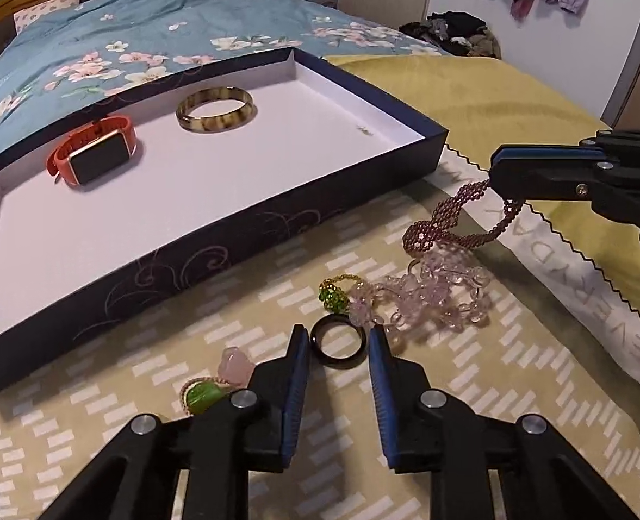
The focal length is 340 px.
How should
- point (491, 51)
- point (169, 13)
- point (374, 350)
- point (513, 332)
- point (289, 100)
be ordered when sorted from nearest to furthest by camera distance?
point (374, 350) → point (513, 332) → point (289, 100) → point (169, 13) → point (491, 51)

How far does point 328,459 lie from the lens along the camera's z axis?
0.336ft

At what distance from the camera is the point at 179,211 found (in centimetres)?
17.0

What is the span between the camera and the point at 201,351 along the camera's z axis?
0.125m

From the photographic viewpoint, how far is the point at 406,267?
157mm

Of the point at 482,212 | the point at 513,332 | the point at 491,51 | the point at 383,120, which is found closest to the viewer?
the point at 513,332

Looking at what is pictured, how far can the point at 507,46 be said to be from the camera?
1.217 meters

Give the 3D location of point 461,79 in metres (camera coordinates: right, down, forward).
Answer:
(0.166, -0.214, 0.330)

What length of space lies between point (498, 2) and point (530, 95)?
1443 millimetres

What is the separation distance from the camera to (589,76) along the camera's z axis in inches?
36.62

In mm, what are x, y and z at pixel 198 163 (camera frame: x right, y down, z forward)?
(-78, -60, 196)

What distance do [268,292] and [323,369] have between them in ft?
0.138

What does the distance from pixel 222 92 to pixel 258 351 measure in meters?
0.223

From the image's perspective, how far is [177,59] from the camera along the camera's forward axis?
513 mm

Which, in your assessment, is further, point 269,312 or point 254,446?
point 269,312

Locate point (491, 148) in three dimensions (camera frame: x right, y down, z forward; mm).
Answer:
(138, -90, 234)

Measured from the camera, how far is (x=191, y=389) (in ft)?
0.342

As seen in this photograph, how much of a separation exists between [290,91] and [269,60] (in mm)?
41

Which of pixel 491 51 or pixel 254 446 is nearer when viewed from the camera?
pixel 254 446

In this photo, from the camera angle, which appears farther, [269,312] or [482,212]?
[482,212]

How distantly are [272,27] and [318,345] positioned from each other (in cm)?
92.0

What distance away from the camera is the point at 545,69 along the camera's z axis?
1.111 m

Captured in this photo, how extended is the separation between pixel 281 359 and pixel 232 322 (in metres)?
0.042
